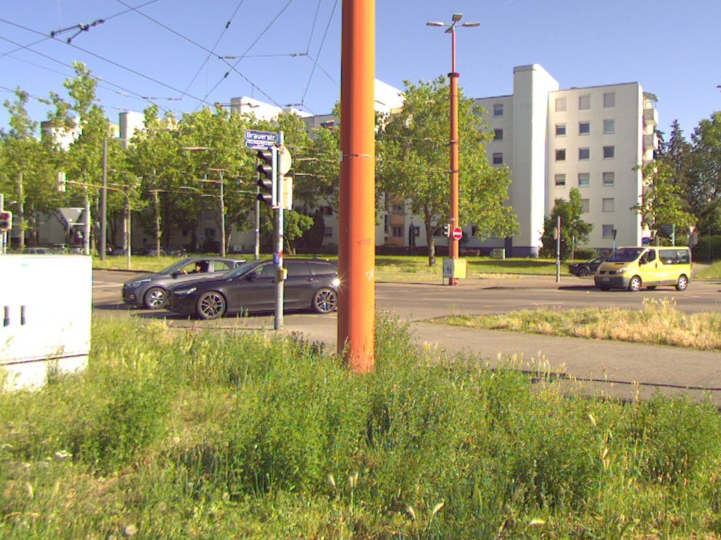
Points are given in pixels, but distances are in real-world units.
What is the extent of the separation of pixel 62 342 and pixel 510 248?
6637 cm

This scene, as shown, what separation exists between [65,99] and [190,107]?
59.2ft

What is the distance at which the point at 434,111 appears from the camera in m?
58.7

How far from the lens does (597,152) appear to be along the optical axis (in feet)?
228

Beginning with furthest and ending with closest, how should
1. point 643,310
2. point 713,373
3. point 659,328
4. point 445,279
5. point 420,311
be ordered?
point 445,279, point 420,311, point 643,310, point 659,328, point 713,373

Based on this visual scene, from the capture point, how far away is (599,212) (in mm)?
69489

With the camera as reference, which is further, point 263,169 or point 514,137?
point 514,137

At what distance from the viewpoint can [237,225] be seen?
3001 inches

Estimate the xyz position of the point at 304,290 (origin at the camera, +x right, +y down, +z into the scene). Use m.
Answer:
(-1.41, 0.50, 16.73)

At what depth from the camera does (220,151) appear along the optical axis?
178 ft

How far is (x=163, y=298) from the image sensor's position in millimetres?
18779

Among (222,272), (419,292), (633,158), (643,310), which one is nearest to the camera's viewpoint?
(643,310)

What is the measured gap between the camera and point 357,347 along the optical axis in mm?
7592

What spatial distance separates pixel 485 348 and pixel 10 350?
6.17 metres

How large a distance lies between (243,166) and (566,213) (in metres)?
29.6

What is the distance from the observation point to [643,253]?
2794cm

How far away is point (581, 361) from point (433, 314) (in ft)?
19.0

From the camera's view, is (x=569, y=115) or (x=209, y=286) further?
(x=569, y=115)

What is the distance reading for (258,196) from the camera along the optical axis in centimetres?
1276

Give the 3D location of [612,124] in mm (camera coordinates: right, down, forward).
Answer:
(27465, -15218, 68541)

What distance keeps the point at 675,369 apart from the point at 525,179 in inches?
2519

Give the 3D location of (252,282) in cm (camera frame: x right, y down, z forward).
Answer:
(-263, 29, 1602)

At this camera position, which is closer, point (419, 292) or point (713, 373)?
point (713, 373)
